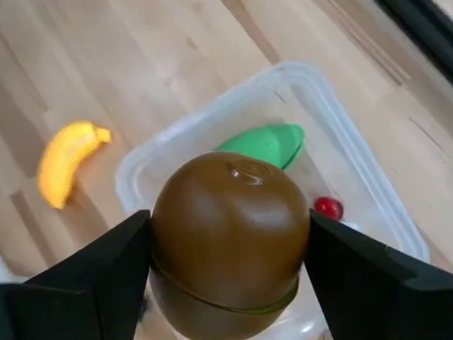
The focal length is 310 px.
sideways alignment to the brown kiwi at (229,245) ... Left by 0.003m
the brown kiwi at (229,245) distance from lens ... 0.081m
